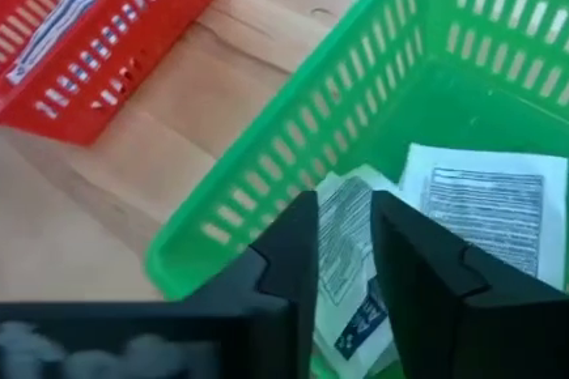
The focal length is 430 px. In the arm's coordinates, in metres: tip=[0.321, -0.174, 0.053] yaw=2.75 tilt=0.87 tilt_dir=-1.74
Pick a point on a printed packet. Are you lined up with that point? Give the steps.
Printed packet: pixel (488, 212)
Spot straight below the gripper: (374, 251)
Offset right in the image ≈ 0.038 m
Offset up in the image ≈ 0.009 m
Image right, in the arm's axes = (cos(yaw), sin(yaw)) = (cos(2.75), sin(2.75)) = (-0.924, 0.382)
Image up, in the arm's axes = (-sin(yaw), cos(yaw)) = (-0.382, -0.924)
Move = offset right × image right + offset up × image up = 0.038 × (-0.924, 0.382) + 0.009 × (-0.382, -0.924) = (-0.039, 0.006) m
New position = tip + move = (0.321, -0.174) + (-0.039, 0.006) = (0.282, -0.168) m
Length of the move = √((-0.039)² + 0.006²) = 0.039 m
Lined up (within 0.02 m)? 0.039 ≥ 0.02, so no
